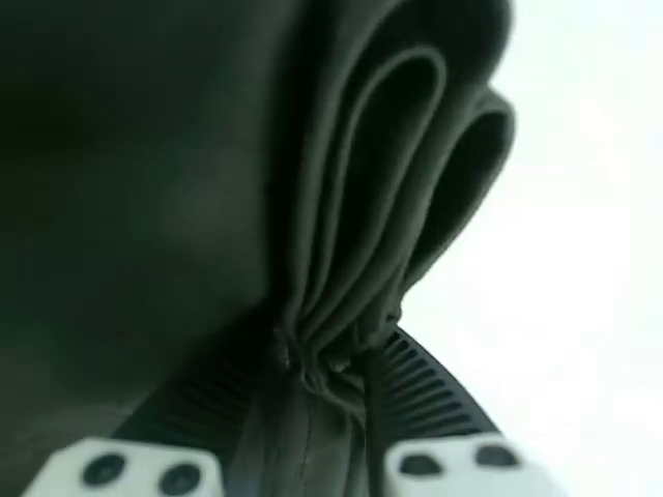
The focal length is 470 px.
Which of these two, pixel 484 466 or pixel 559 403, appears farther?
pixel 559 403

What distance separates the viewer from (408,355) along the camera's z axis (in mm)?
106

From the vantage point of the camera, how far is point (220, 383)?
0.096 meters

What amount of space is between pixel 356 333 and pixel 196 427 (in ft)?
0.143

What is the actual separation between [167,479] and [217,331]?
0.052 metres

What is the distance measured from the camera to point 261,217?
0.345 ft

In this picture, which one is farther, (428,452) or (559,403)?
(559,403)

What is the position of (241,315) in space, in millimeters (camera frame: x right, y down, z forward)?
(-25, 17, 118)

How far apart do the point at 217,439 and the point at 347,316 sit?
0.042 meters

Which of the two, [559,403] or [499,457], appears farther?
[559,403]

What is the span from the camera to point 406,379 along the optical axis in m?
0.098

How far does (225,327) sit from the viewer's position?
0.120m

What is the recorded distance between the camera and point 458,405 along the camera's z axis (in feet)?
0.298

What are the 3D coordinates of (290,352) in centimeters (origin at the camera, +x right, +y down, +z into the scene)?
(-1.3, 2.6, 11.6)

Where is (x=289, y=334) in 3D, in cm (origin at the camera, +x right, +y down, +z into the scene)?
(-1.3, 2.1, 11.5)

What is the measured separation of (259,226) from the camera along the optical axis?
4.17 inches

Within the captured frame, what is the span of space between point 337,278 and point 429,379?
30mm

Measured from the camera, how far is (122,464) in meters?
0.074

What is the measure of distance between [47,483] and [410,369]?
0.067 meters

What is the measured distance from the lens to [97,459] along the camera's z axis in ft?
0.239
